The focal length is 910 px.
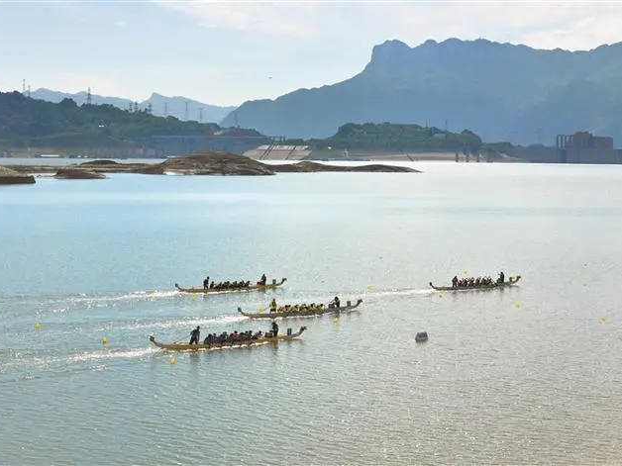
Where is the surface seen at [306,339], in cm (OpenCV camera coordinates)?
(-34, 816, 6944)

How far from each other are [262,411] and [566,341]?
29134mm

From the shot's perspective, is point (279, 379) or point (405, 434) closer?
point (405, 434)

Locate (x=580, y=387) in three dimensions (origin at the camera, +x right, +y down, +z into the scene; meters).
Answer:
(16.89, 9.67, 57.06)

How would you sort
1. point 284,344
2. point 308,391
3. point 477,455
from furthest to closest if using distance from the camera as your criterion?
point 284,344
point 308,391
point 477,455

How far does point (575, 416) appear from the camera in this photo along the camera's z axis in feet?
169

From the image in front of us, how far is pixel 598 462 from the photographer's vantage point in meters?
44.6

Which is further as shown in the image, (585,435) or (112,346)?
(112,346)

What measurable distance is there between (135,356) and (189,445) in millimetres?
17238

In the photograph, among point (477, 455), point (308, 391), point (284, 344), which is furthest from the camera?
point (284, 344)

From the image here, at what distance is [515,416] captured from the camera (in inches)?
2014

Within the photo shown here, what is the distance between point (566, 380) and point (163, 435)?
1045 inches

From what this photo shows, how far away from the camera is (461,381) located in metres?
57.9

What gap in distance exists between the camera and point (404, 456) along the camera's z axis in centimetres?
4499

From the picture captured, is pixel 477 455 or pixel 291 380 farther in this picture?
pixel 291 380

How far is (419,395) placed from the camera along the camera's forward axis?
5485 centimetres

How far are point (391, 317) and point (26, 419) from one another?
37.2 m

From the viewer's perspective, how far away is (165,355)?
63.0 metres

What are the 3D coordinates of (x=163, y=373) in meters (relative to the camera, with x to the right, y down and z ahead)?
(-9.55, 9.13, 59.04)

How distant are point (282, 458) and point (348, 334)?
27.0 meters

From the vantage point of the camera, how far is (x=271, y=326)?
73671 millimetres

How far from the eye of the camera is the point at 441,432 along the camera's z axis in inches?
1905

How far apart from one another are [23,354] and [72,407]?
1196 cm
